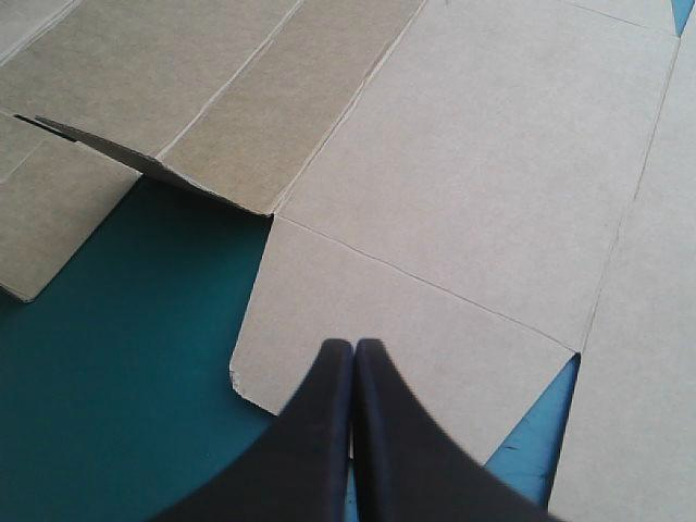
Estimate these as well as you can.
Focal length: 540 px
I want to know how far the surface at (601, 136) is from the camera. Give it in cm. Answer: 34.5 cm.
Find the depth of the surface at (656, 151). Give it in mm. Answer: 337 mm.
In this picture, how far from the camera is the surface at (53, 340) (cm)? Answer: 29.2 cm.
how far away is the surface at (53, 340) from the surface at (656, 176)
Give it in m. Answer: 0.358 m.
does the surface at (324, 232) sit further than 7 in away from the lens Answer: Yes.
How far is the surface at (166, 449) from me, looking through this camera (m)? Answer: 0.259 m.
